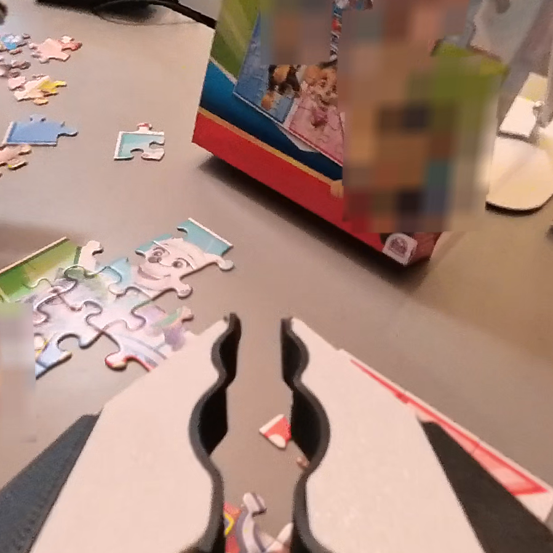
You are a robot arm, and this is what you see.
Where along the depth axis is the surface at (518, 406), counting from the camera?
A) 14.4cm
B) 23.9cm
B
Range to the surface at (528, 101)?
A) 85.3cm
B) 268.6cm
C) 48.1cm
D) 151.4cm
C
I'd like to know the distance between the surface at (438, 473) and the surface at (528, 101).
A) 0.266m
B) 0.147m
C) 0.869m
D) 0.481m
D
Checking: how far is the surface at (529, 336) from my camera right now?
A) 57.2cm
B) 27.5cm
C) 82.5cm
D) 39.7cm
B
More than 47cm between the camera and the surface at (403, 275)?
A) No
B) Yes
A
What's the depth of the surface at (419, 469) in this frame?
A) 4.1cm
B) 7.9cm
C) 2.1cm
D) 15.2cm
B
